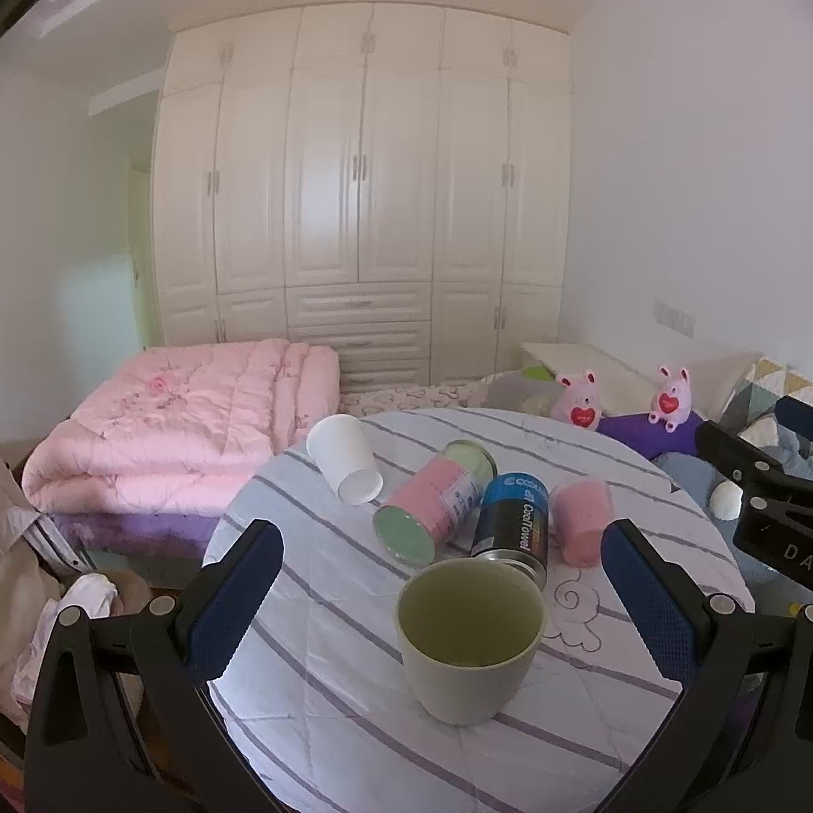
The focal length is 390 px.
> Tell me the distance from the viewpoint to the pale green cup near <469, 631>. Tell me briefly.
Roughly 0.226m.
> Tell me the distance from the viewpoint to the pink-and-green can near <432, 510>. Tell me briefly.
Roughly 0.313m.
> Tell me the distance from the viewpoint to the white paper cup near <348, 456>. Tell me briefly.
Roughly 0.387m.
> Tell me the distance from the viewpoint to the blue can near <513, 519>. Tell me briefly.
Roughly 0.298m.
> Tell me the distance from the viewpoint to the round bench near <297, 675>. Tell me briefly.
Roughly 0.211m.
